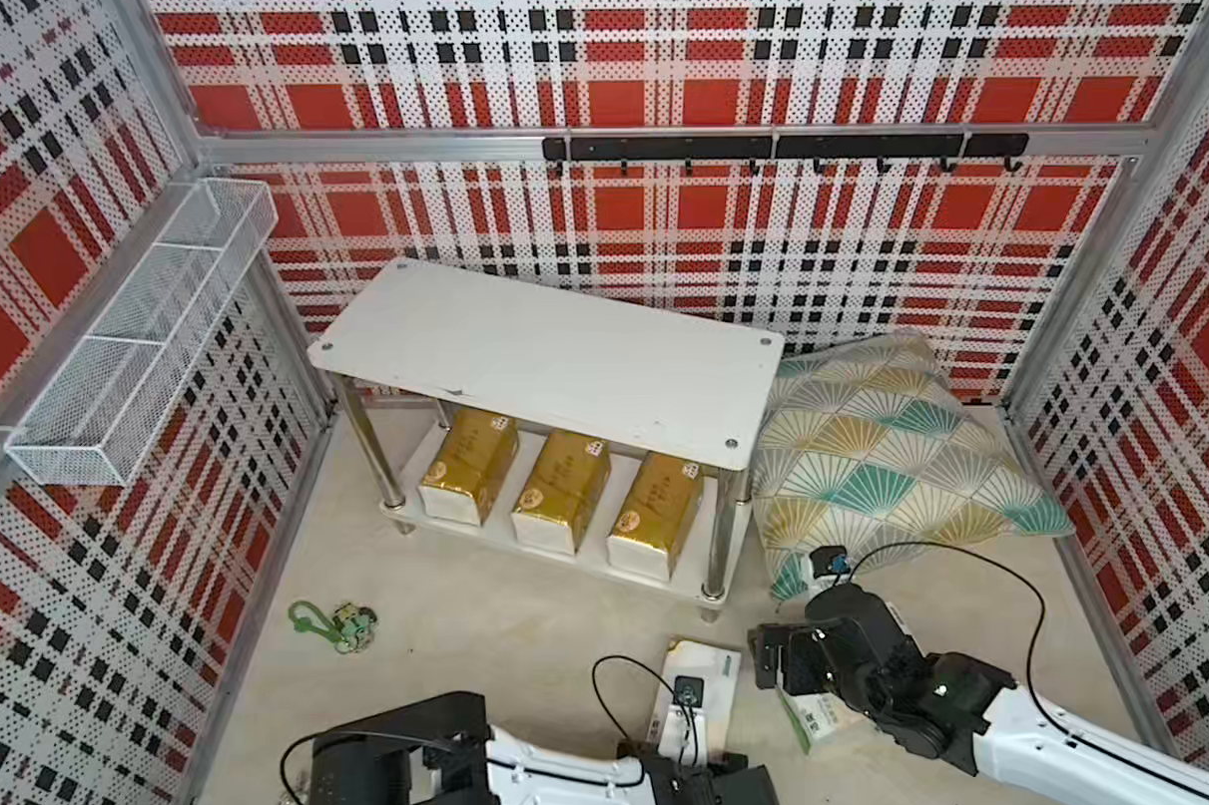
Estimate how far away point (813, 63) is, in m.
0.859
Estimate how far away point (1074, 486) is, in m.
1.130
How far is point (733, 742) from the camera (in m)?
0.863
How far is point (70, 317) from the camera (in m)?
0.719
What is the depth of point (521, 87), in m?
0.877
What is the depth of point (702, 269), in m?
1.101
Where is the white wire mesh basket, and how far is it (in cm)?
(94, 426), 69.4 cm
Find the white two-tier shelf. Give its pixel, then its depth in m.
(612, 440), 0.743 m
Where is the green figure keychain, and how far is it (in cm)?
(350, 628), 95.4 cm
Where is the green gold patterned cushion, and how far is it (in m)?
(869, 446), 0.953 m
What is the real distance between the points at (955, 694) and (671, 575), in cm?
41.5
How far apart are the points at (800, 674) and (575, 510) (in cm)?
35.8
